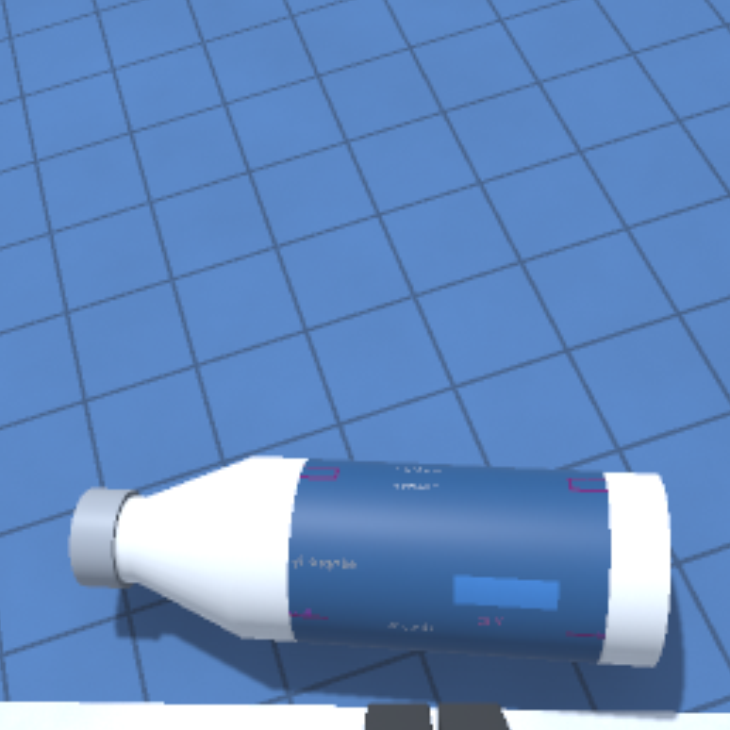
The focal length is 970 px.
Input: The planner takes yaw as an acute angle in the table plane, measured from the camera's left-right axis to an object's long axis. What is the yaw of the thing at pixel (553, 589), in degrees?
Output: 5°
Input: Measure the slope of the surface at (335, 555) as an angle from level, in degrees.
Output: 24°
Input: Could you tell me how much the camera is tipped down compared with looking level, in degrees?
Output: 57°
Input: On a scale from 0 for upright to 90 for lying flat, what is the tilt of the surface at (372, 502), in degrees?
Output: 80°
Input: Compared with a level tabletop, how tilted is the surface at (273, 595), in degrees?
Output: 51°
